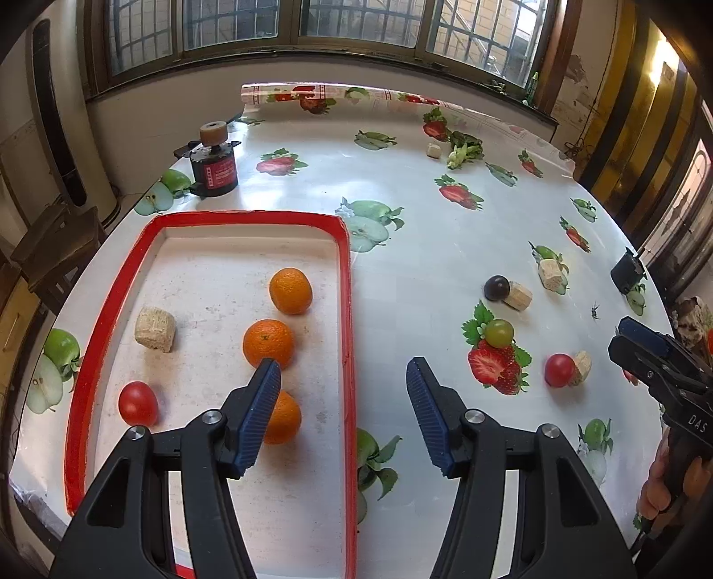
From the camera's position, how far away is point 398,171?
38.1 centimetres

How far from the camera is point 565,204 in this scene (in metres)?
0.439

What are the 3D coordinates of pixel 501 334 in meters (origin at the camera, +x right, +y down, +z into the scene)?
(0.135, 0.036, 0.205)

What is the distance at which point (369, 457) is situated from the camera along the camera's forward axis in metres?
0.159

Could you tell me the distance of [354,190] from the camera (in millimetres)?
335

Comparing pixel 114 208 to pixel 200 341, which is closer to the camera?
pixel 200 341

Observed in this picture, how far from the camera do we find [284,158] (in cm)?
37.7

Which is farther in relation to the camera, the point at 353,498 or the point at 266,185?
the point at 266,185

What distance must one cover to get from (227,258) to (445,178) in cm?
34.4

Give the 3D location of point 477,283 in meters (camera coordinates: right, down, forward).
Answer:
(0.139, -0.009, 0.260)

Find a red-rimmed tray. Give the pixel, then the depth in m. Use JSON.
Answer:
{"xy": [345, 285], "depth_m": 0.212}

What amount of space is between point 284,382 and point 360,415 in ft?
0.188

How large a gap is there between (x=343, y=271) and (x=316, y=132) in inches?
14.13

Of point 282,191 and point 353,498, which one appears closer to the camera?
point 353,498

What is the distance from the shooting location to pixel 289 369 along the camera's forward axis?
19.0 centimetres

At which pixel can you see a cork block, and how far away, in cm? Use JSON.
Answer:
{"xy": [155, 328], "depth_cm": 16.3}

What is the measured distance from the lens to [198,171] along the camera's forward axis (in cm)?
27.6

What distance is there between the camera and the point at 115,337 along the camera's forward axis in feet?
0.569

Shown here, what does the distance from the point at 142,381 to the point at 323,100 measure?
573 millimetres

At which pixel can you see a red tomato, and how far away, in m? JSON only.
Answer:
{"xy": [138, 403], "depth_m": 0.133}
